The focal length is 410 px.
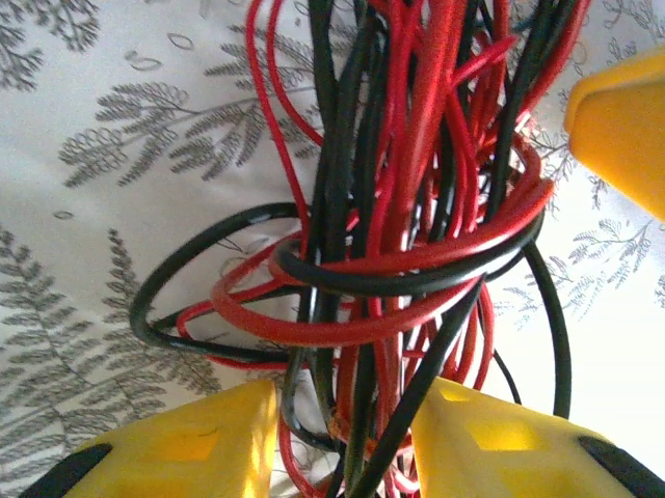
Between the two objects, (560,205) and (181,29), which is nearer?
(181,29)

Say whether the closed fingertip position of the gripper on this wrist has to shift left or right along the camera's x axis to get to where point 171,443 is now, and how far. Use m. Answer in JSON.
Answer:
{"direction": "left", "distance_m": 0.031}

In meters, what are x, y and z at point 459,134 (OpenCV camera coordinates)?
(0.026, -0.024, 0.084)

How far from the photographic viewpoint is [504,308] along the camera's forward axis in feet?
0.495

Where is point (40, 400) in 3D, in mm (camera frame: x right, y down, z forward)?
(-65, 34, 89)

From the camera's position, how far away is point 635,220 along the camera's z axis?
0.609 ft

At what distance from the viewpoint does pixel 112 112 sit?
9.2 centimetres

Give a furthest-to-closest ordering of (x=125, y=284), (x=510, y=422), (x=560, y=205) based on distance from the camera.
(x=560, y=205)
(x=125, y=284)
(x=510, y=422)

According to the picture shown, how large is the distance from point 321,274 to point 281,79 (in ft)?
0.214

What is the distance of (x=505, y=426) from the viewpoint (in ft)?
0.234

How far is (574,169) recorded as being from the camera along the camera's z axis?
16.4 cm

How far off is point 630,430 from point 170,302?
8.58 inches

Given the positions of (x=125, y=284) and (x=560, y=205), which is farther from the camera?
(x=560, y=205)

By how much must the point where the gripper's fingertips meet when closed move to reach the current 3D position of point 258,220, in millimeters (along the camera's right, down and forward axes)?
(-22, -42, 10)

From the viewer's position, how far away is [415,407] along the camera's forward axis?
0.239ft

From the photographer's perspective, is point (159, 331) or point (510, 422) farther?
point (159, 331)

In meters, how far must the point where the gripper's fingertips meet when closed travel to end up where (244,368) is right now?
0.029

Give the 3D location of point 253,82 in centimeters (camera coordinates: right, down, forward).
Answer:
(-2.2, -4.4, 10.5)

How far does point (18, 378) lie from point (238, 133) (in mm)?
75

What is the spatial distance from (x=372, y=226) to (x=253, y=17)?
68 mm

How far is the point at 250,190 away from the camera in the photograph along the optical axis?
0.349ft

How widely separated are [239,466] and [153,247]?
5.6 cm

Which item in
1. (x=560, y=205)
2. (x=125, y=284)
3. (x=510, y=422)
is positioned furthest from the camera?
(x=560, y=205)

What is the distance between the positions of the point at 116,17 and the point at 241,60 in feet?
0.094

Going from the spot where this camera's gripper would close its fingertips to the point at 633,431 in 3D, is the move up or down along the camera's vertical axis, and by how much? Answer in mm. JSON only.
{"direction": "down", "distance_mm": 54}

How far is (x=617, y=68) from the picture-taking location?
0.114m

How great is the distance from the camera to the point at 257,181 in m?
0.107
